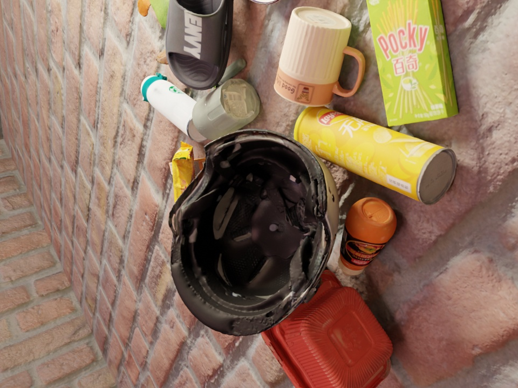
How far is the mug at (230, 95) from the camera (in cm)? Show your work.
Edge pixels: (246, 63), (191, 122)
Physical size parallel to the image plane: about 14.1 cm
Size in pixels = sqrt((246 - 191)^2 + (122 - 63)^2) = 81 px
Focal length: about 500 px
Distance from the camera = focal length * physical size / size in pixels = 500 * 14.1 / 81 = 87.0 cm
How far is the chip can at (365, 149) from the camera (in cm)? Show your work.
Edge pixels: (294, 127), (453, 182)
Physical size parallel to the image plane: about 21.4 cm
Size in pixels = sqrt((453 - 294)^2 + (182 - 127)^2) = 168 px
Distance from the camera = focal length * physical size / size in pixels = 500 * 21.4 / 168 = 63.7 cm
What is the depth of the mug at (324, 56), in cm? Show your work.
Edge pixels: (317, 7), (317, 106)
Physical size parallel to the image plane: about 13.1 cm
Size in pixels = 106 - 7 = 99 px
Distance from the camera = focal length * physical size / size in pixels = 500 * 13.1 / 99 = 66.2 cm
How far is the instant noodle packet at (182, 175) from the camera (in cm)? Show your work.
Edge pixels: (183, 141), (174, 201)
Physical size parallel to the image plane: about 12.4 cm
Size in pixels = sqrt((183 - 174)^2 + (201 - 141)^2) = 61 px
Distance from the camera = focal length * physical size / size in pixels = 500 * 12.4 / 61 = 101.6 cm
